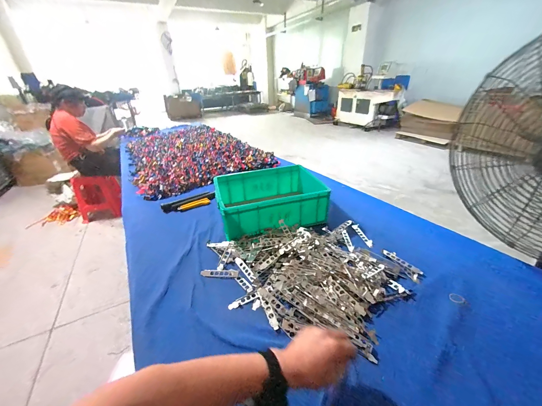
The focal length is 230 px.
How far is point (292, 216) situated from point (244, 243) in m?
0.205

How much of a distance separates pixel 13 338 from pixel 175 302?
1.544 metres

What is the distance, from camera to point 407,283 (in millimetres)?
650

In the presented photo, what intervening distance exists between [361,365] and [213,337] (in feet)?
1.057

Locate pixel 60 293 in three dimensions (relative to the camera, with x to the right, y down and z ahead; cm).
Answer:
(-152.3, 65.5, 168.8)

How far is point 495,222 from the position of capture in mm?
719

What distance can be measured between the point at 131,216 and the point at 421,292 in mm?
1154

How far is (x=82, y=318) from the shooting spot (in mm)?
1484

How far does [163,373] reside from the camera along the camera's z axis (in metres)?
0.275

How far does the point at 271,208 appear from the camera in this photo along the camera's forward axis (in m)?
0.832

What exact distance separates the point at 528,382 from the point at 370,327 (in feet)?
0.849

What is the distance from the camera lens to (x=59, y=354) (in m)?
1.313

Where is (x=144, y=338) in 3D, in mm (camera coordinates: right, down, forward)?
(-289, 308, 530)

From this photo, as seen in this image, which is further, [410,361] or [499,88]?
[499,88]

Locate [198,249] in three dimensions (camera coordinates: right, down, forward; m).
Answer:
(-0.255, 0.166, 0.825)

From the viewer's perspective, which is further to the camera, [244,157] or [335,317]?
[244,157]

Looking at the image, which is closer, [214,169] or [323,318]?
[323,318]

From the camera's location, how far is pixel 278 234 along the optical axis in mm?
792

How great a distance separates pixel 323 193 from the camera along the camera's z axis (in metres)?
0.868

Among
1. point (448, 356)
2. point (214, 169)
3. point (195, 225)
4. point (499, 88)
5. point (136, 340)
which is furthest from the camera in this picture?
point (214, 169)

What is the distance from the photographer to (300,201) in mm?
855

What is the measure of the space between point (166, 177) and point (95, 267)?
1064 mm

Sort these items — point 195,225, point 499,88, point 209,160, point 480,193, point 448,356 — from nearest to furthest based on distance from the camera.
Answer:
point 448,356 < point 499,88 < point 480,193 < point 195,225 < point 209,160
